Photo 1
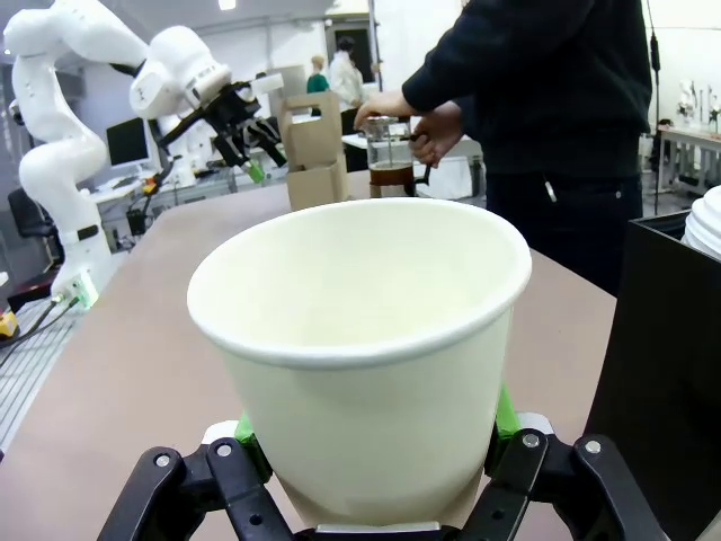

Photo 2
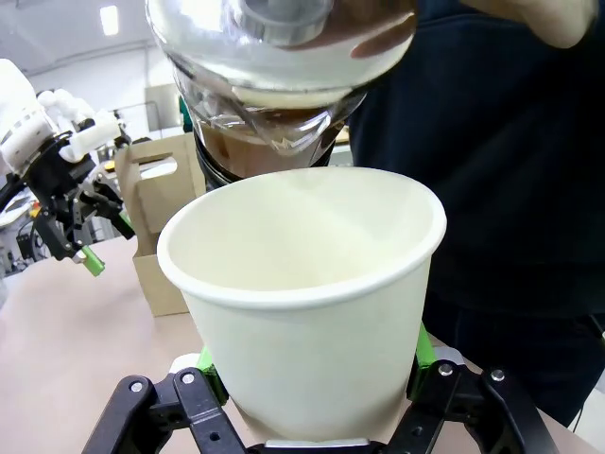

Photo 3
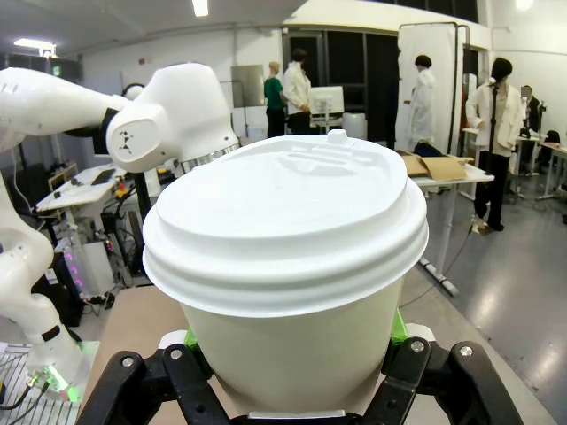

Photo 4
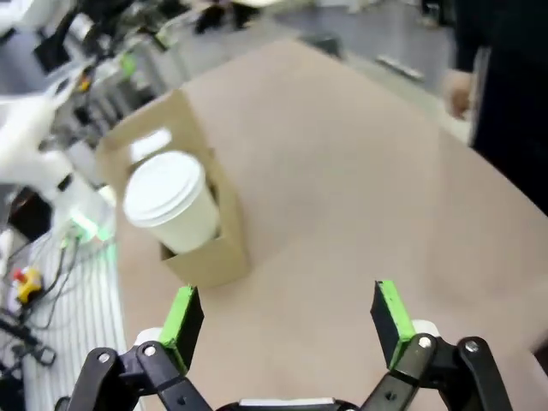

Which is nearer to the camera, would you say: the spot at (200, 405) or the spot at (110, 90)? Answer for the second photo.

The spot at (200, 405)

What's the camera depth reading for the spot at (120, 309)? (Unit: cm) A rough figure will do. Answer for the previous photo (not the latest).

~76 cm

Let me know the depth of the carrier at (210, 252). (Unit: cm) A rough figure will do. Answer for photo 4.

~37 cm

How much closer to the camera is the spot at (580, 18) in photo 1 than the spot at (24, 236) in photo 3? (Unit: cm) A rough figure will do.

19 cm

